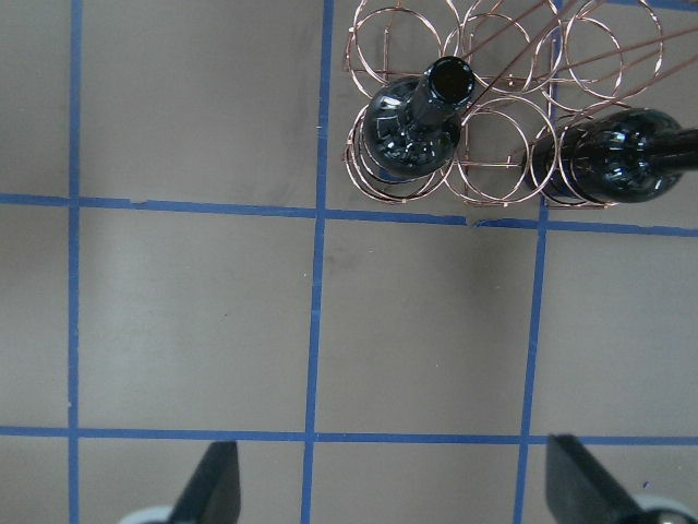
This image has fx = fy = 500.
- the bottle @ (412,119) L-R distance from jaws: 27 mm right
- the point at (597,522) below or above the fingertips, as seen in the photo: below
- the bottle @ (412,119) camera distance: 329 mm
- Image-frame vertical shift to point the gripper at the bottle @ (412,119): up
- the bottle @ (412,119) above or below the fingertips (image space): above
